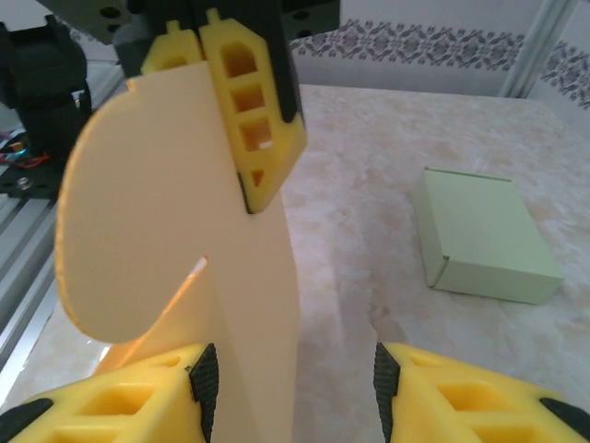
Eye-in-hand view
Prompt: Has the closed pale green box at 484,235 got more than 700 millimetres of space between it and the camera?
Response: No.

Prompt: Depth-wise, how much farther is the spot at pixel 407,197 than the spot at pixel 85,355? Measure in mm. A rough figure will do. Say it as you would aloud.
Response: One hundred seventy-six millimetres.

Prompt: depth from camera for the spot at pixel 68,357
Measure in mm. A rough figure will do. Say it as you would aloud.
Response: Two hundred sixty-five millimetres.

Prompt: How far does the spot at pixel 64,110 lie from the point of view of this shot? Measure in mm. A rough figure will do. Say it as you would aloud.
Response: Four hundred nine millimetres.

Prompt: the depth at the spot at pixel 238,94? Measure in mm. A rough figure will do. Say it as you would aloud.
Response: One hundred eighteen millimetres.

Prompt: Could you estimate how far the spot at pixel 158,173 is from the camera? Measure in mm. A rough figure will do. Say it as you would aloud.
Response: Seventy-three millimetres.

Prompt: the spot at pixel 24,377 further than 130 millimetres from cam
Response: Yes.

